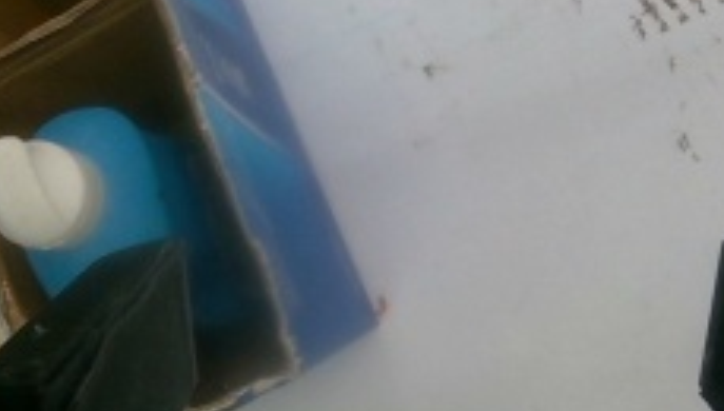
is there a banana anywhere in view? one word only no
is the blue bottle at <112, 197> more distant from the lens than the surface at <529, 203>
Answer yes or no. no
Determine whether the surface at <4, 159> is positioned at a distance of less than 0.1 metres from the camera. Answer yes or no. no
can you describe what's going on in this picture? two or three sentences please an open cardboard box with a blue printed outside sits on a pale, marked surface, and there's a blue bottle with a white cap inside it. a dark gripper finger reaches over the box at the lower left, and another dark piece shows at the right edge. the picture is a bit blurry.
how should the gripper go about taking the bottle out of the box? grip it firmly by the cap or neck and lift it straight up so it clears the cardboard edges.
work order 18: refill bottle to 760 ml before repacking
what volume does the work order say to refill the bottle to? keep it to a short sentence it says to refill the bottle to 760 ml.
